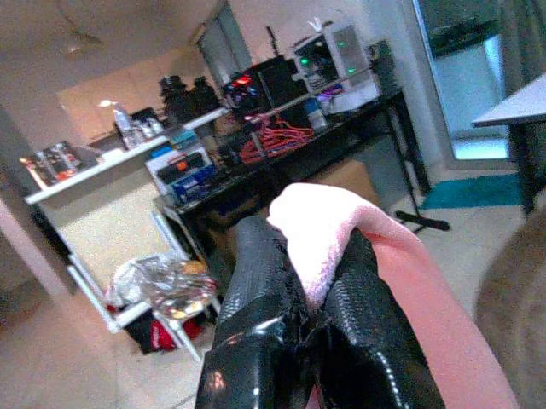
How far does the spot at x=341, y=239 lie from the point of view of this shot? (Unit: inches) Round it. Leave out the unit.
3

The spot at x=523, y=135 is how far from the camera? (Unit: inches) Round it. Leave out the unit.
32

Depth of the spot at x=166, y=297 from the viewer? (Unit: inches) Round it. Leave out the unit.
57

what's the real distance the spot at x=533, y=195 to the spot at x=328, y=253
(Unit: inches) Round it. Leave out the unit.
40

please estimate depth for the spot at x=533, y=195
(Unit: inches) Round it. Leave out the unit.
34

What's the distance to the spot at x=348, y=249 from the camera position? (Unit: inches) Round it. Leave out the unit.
3

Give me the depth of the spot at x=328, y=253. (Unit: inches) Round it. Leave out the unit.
3

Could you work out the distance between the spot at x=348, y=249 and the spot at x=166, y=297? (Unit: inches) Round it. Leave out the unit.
59

